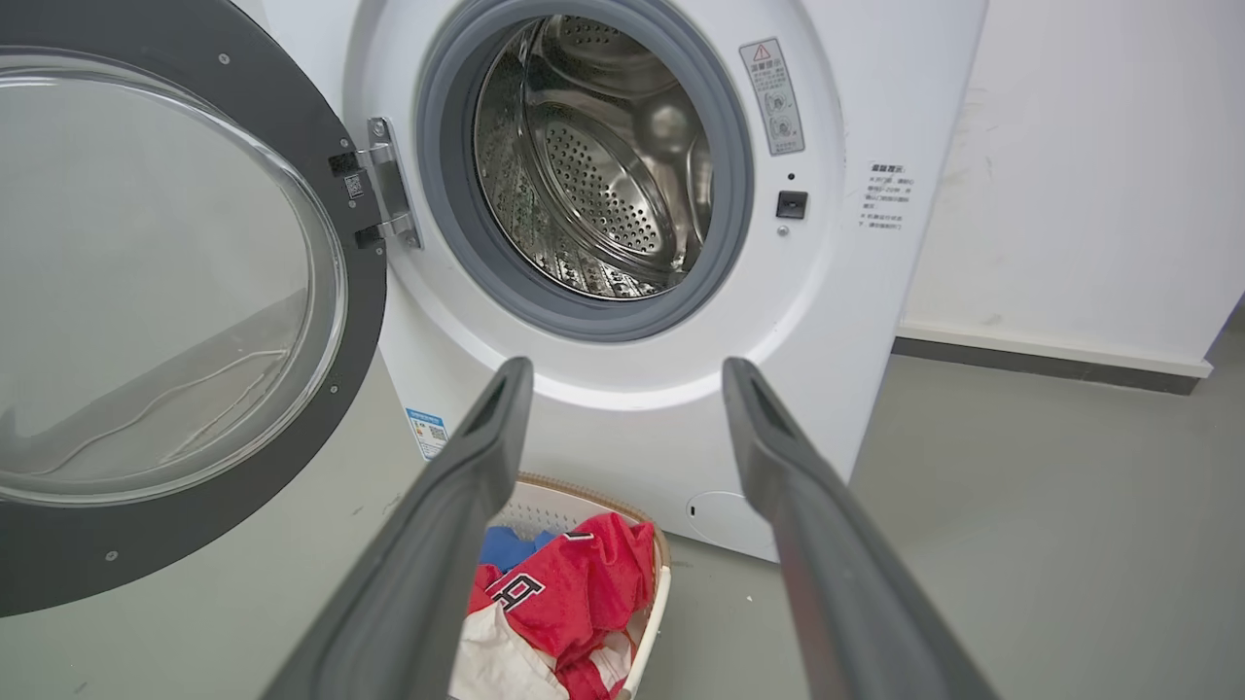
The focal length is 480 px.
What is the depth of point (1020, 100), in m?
0.734
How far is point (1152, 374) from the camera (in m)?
0.849
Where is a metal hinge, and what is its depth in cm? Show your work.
Position in the image: (377, 158)
Endpoints: (368, 120), (400, 239)
Size in pixels = sqrt((400 - 368)^2 + (239 - 120)^2) = 123 px
Actual size ≈ 12.4 cm
Distance from the camera = focal length * actual size / size in pixels = 480 * 12.4 / 123 = 48.4 cm
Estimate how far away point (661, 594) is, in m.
0.447
